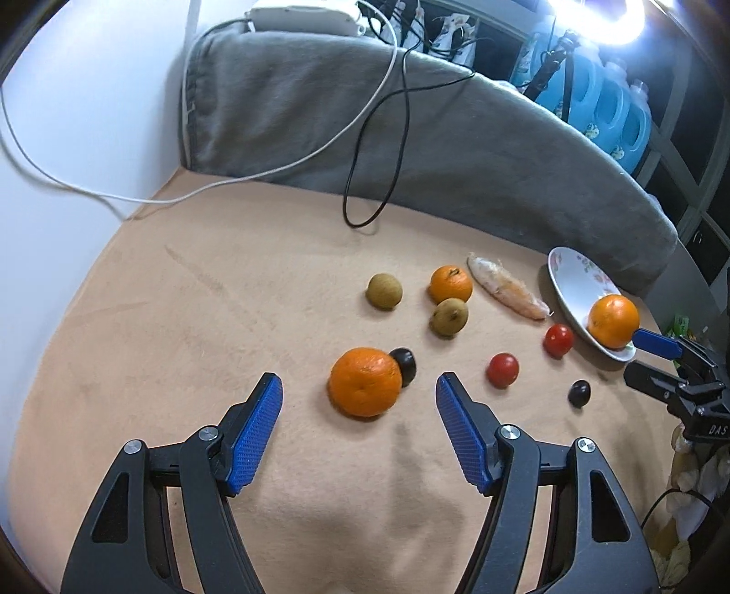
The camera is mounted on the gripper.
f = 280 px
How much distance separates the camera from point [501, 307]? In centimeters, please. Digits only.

24.8

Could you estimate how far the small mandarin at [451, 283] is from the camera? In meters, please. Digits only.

0.215

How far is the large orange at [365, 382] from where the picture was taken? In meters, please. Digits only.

0.143

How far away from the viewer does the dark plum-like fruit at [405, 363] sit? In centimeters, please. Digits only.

16.9

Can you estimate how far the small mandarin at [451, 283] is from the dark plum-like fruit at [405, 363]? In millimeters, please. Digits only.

83

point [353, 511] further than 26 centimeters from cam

nope

